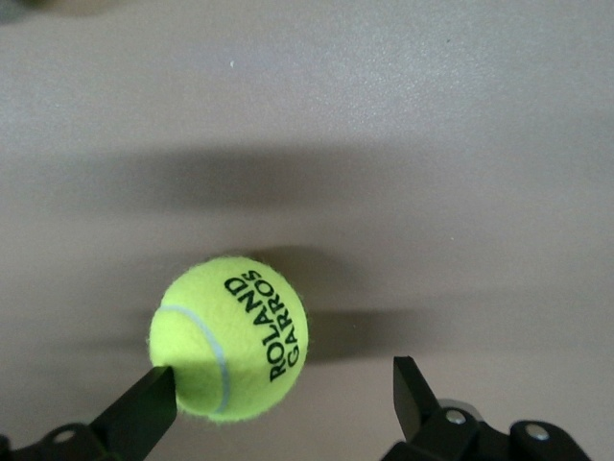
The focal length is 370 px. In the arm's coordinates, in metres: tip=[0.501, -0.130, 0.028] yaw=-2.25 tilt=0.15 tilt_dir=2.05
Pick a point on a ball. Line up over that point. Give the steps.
Ball: at (228, 327)
Where the gripper would land: (284, 367)
Error right in the image ~ -0.018 m
Error up in the image ~ 0.030 m
Image right, in the arm's axes = (cos(yaw), sin(yaw)) = (cos(-2.25), sin(-2.25)) = (-0.628, -0.778)
Image up, in the arm's axes = (-sin(yaw), cos(yaw)) = (0.778, -0.628)
Move = error right * image right + error up * image up = -0.018 * (-0.628, -0.778) + 0.030 * (0.778, -0.628) = (0.035, -0.005) m
New position = tip + move = (0.501, -0.130) + (0.035, -0.005) = (0.536, -0.135) m
Distance to move = sqrt(0.035**2 + (-0.005)**2) = 0.035 m
Already lined up (within 0.02 m)? 0.035 >= 0.02, so no
